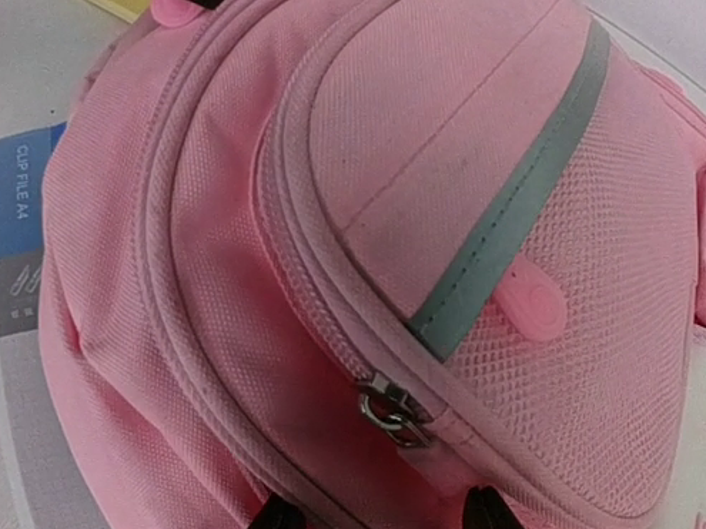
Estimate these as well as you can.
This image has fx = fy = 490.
Query: If the robot moves its gripper to the right, does the gripper move away from the grey strip at (468,281)?
A: No
B: Yes
Result: A
Query: In the camera frame, which vertical direction should the end effector take to move toward the grey strip at (468,281): up or down?
A: down
B: up
Result: B
